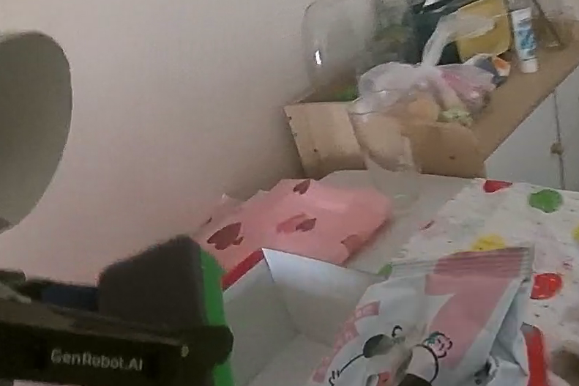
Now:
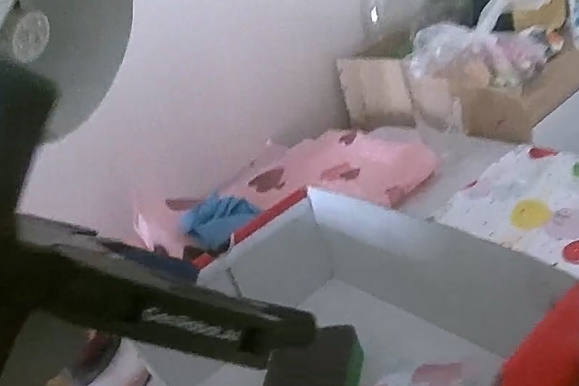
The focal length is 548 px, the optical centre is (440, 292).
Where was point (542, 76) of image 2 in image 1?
[491, 105]
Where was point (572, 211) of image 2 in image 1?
[530, 244]
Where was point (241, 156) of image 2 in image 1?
[197, 213]
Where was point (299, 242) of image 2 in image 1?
[259, 305]
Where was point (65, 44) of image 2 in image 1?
[8, 128]
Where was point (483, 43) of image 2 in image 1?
[429, 78]
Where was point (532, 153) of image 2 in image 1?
[486, 187]
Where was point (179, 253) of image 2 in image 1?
hidden
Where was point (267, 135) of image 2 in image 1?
[222, 189]
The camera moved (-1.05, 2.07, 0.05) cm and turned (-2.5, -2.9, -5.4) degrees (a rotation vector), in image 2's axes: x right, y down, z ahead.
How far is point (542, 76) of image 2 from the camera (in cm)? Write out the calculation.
Same point in image 1: (491, 105)
Lens distortion: too large to triangulate
Depth by eye ≈ 79.5 cm
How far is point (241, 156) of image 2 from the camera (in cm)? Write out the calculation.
Same point in image 1: (197, 213)
Lens distortion: too large to triangulate
Depth by eye ≈ 74.3 cm
